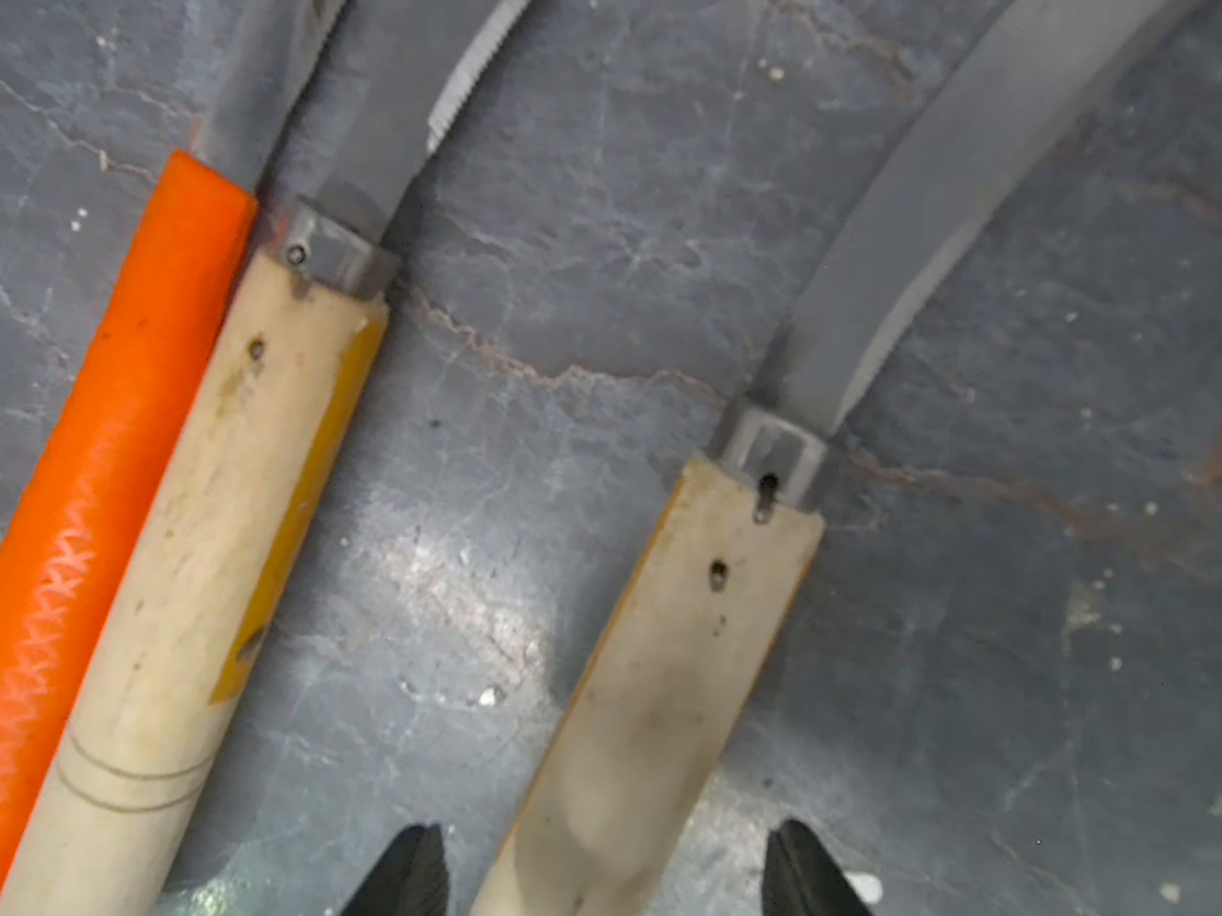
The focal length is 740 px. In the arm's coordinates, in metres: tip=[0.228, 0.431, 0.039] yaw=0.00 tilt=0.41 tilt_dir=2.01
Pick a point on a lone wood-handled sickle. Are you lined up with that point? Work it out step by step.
Lone wood-handled sickle: pixel (673, 653)
Going straight down, the gripper lands at: (618, 840)
Offset right in the image ≈ 0.007 m
Offset up in the image ≈ 0.024 m
Image right, in the arm's axes = (cos(yaw), sin(yaw)) = (cos(0.00), sin(0.00)) = (1.000, 0.000)
Image up, in the arm's axes = (-sin(yaw), cos(yaw)) = (0.000, 1.000)
Move = offset right × image right + offset up × image up = 0.007 × (1.000, 0.000) + 0.024 × (0.000, 1.000) = (0.007, 0.024) m
Target = tip + move = (0.228, 0.431) + (0.007, 0.024) = (0.235, 0.455) m
Length of the move = √(0.007² + 0.024²) = 0.025 m
Lined up (within 0.02 m)? 0.025 ≥ 0.02, so no
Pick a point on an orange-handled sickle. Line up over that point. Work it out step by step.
Orange-handled sickle: pixel (52, 586)
Going straight down, the gripper lands at: (618, 840)
Offset right in the image ≈ -0.095 m
Offset up in the image ≈ 0.025 m
Image right, in the arm's axes = (cos(yaw), sin(yaw)) = (cos(0.00), sin(0.00)) = (1.000, 0.000)
Image up, in the arm's axes = (-sin(yaw), cos(yaw)) = (0.000, 1.000)
Move = offset right × image right + offset up × image up = -0.095 × (1.000, 0.000) + 0.025 × (0.000, 1.000) = (-0.095, 0.025) m
Target = tip + move = (0.228, 0.431) + (-0.095, 0.025) = (0.133, 0.456) m
Length of the move = √((-0.095)² + 0.025²) = 0.098 m
Lined up already (within 0.02 m)? 0.098 ≥ 0.02, so no
